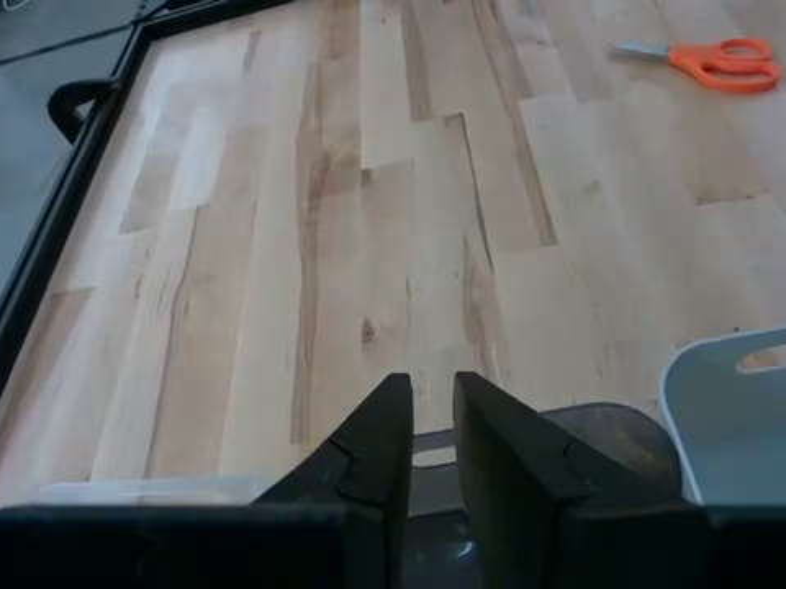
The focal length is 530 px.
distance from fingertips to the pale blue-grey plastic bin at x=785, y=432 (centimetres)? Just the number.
22.3
